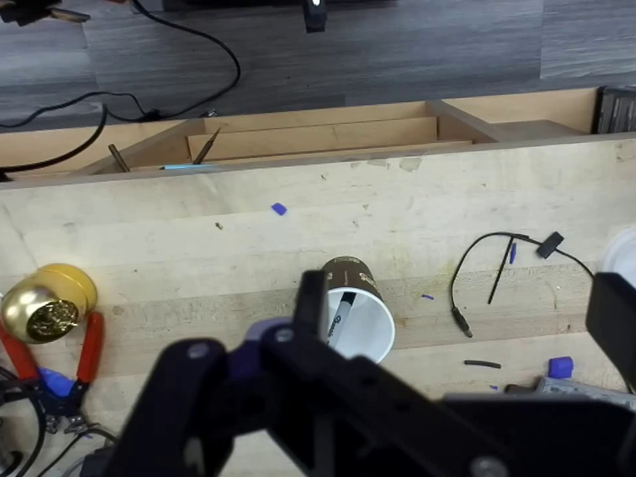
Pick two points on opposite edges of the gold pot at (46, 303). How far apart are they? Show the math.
True span ~ 6.6 cm
Edges: (27, 276), (69, 331)
Span in pixels = sqrt((69 - 27)**2 + (331 - 276)**2) = 69 px
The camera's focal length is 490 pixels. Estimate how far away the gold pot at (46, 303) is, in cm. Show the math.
Distance from the camera = focal length * true span / span in pixels = 490 * 6.6 / 69 = 46.9 cm
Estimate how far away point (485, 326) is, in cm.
57.4
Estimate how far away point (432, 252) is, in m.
0.54
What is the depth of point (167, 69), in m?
1.30
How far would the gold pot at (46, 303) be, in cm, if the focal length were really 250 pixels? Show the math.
Distance from the camera = focal length * true span / span in pixels = 250 * 6.6 / 69 = 23.9 cm
